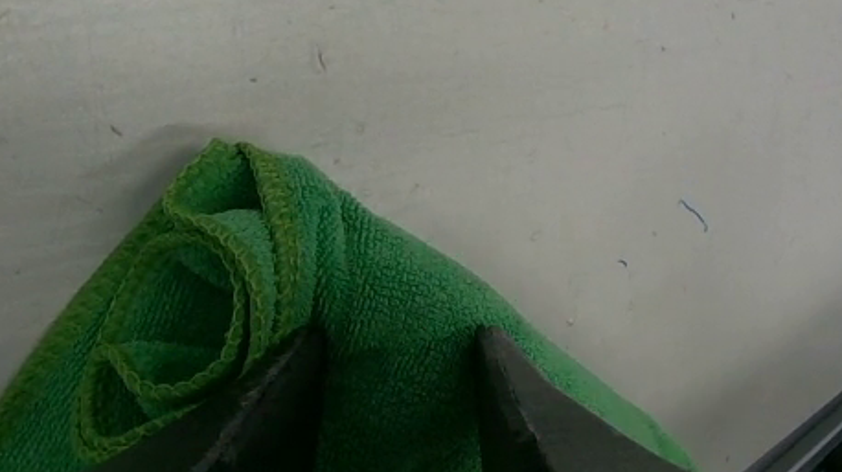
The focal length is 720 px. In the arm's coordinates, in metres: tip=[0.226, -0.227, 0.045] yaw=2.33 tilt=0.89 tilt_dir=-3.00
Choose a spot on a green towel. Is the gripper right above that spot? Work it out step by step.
Green towel: pixel (252, 250)
Spot straight below the gripper: (398, 337)
Error right in the picture ~ -0.030 m
Error up in the picture ~ 0.022 m
Picture right, in the arm's axes = (cos(yaw), sin(yaw)) = (cos(2.33), sin(2.33)) = (-0.688, 0.725)
Picture up, in the arm's axes = (-sin(yaw), cos(yaw)) = (-0.725, -0.688)
Move = error right * picture right + error up * picture up = -0.030 * (-0.688, 0.725) + 0.022 * (-0.725, -0.688) = (0.005, -0.037) m
Target = tip + move = (0.226, -0.227) + (0.005, -0.037) = (0.231, -0.264) m
Length of the move = sqrt(0.005**2 + (-0.037)**2) = 0.037 m
Lined up (within 0.02 m)? 0.037 >= 0.02, so no
